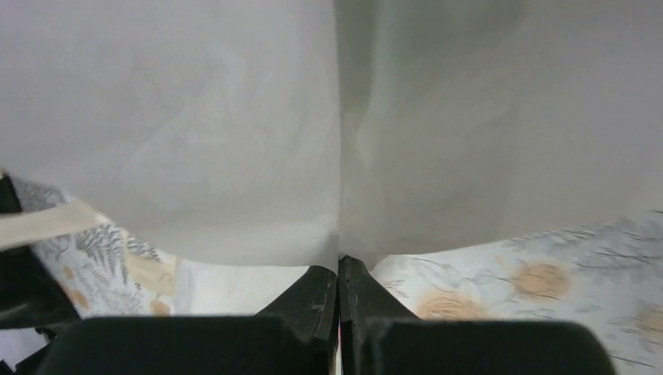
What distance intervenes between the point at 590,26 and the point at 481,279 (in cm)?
11.5

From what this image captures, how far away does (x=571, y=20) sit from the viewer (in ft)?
0.465

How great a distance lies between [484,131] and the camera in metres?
0.171

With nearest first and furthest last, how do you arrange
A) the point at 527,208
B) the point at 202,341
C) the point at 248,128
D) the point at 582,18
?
1. the point at 202,341
2. the point at 582,18
3. the point at 527,208
4. the point at 248,128

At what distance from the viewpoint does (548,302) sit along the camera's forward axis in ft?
0.563

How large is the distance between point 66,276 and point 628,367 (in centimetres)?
54.5

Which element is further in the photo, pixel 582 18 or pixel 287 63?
pixel 287 63

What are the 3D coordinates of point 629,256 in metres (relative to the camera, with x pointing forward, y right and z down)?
(0.148, 0.118, 0.027)

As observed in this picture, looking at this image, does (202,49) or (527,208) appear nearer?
(527,208)

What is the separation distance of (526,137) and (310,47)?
0.350ft

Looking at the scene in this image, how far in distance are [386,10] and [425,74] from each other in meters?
0.032

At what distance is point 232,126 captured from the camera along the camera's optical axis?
0.745ft

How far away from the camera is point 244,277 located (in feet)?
0.914

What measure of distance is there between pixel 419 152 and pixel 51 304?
51.9 cm

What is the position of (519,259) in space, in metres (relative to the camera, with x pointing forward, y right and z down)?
(0.172, 0.085, 0.033)

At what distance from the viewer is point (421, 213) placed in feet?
0.635

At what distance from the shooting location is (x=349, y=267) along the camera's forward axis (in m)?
0.110

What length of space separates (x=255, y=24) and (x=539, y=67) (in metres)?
0.134

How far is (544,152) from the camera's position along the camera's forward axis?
0.163 meters

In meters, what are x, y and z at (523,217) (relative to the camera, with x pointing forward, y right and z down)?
(0.171, 0.086, 0.014)

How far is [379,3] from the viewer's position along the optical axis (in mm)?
167

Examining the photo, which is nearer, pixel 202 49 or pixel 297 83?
pixel 297 83

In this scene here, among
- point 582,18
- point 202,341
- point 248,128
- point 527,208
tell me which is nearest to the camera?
point 202,341
